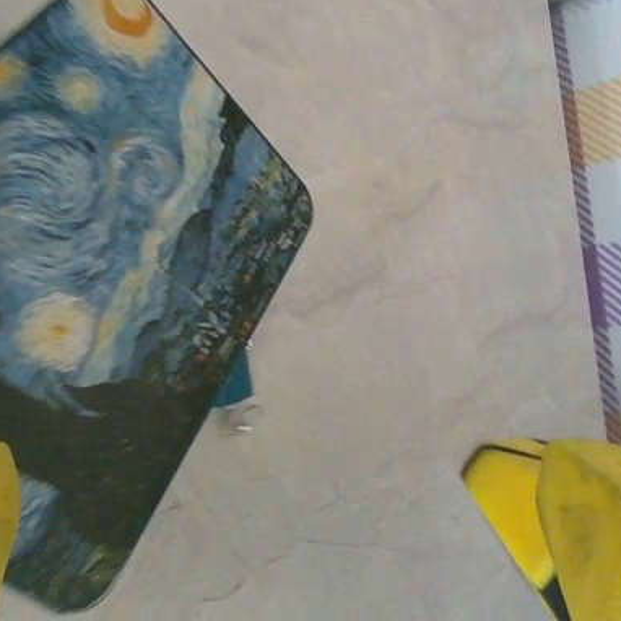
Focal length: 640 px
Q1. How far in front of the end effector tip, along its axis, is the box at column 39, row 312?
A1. approx. 88 millimetres

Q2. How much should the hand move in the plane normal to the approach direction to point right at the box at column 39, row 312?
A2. 68 millimetres to the left, 29 millimetres down

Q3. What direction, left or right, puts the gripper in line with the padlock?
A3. left

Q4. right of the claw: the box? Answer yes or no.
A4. no

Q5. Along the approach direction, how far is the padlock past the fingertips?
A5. approx. 175 millimetres

